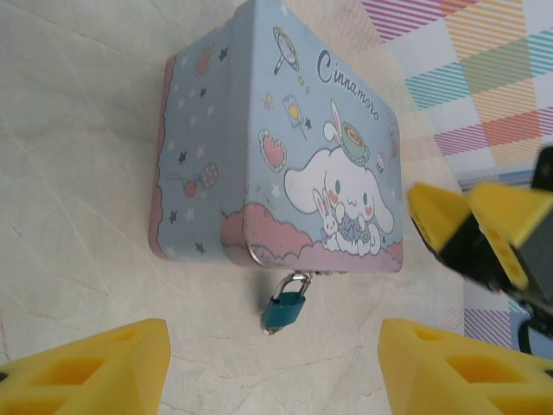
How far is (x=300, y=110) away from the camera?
0.553ft

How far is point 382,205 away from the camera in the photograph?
0.236m

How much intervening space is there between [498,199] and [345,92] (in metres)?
0.109

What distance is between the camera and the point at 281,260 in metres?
0.147

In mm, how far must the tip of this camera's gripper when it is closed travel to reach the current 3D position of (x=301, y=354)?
198

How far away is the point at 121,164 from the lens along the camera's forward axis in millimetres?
172

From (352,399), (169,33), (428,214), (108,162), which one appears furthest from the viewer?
(352,399)

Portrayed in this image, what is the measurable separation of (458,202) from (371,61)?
0.252 meters

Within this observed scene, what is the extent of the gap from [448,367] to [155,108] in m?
0.183

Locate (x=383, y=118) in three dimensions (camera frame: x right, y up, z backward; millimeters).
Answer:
(83, 67, -252)

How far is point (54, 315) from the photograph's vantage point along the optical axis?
143 mm

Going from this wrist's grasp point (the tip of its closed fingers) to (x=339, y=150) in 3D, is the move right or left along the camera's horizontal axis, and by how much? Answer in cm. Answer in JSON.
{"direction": "right", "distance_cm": 3.8}

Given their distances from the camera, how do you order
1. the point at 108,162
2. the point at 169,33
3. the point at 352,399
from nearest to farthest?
the point at 108,162
the point at 169,33
the point at 352,399

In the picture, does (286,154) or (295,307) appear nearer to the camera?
(286,154)

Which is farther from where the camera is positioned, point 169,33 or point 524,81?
point 524,81

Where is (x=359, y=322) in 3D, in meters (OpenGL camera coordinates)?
(0.092, -0.118, -0.352)

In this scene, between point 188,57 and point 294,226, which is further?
point 188,57

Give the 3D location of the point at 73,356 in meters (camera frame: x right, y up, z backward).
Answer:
(-0.041, -0.030, -0.069)

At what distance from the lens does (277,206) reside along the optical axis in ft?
0.487

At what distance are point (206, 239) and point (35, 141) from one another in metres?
0.084

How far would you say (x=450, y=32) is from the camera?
492 mm

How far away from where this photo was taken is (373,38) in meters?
0.472

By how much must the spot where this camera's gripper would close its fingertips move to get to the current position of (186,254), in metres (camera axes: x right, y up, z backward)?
(-0.042, 0.013, -0.071)

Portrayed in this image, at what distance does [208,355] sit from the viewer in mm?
201

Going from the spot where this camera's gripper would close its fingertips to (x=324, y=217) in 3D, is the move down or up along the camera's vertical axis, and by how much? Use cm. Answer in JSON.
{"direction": "up", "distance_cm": 3.1}

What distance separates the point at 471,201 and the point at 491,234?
0.022 metres

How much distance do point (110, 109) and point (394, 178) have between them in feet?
0.651
